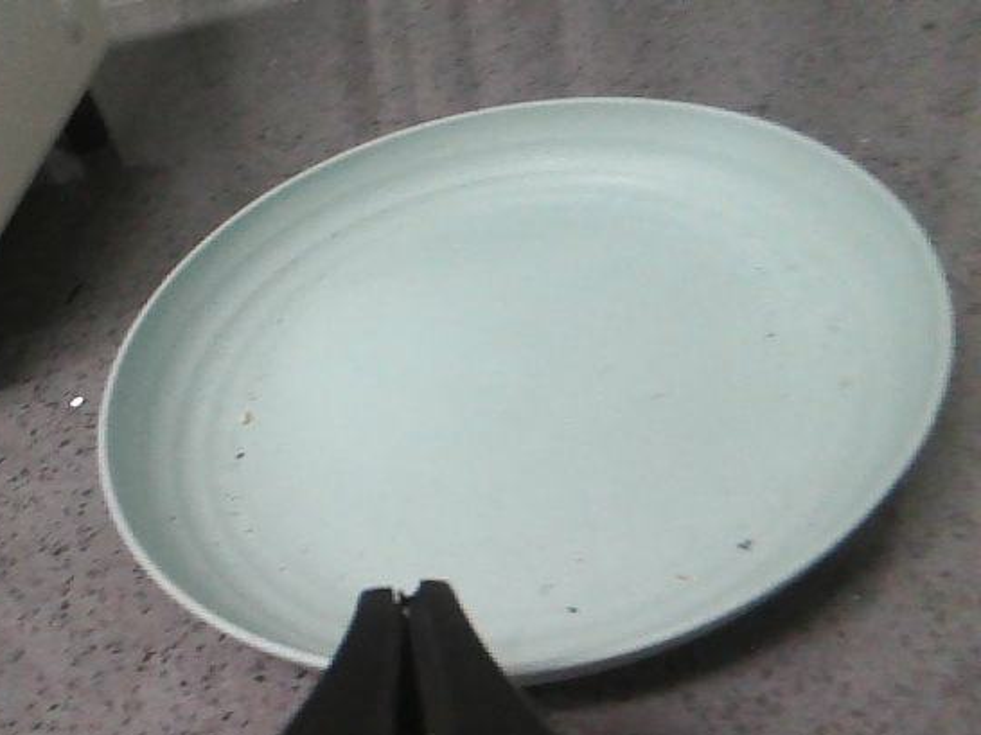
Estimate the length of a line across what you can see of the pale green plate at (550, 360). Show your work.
Physical size ≈ 19.4 cm
Opposite edges: (106, 389), (945, 389)
Size in pixels = 945 - 106 = 839 px
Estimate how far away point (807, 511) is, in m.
0.185
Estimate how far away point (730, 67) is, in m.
0.328
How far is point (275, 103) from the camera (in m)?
0.397
